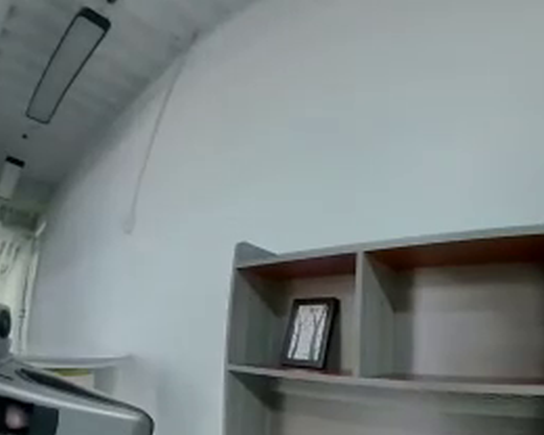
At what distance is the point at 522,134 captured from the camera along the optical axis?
50.2 cm

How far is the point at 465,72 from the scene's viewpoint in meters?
0.653

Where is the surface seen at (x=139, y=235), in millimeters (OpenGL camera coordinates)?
(-606, -61, -1515)

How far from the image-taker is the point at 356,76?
0.893 metres

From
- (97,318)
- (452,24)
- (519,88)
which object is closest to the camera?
(519,88)

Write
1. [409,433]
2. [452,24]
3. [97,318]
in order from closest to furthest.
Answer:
[409,433]
[452,24]
[97,318]

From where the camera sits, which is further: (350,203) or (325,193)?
(325,193)

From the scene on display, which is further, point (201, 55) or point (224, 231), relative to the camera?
point (201, 55)

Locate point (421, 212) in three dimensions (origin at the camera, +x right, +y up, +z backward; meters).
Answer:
(0.289, 0.022, -0.588)

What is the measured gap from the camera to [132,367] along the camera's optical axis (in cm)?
122.0

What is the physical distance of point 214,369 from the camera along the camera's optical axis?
0.853 metres

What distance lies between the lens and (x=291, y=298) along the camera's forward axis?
0.734 metres

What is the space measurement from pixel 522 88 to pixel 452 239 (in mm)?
434

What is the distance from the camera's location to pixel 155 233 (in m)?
1.385

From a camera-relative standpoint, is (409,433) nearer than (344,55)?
Yes

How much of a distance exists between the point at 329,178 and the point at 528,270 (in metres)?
0.511

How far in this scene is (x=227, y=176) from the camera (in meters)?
1.133

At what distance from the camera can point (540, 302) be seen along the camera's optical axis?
0.367 m

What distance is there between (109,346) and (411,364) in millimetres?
1442

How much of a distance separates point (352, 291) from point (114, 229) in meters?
1.579

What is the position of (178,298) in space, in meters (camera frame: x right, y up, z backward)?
(-0.324, -0.257, -1.095)

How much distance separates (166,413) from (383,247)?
95.1 cm

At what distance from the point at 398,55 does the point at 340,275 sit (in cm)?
62.5
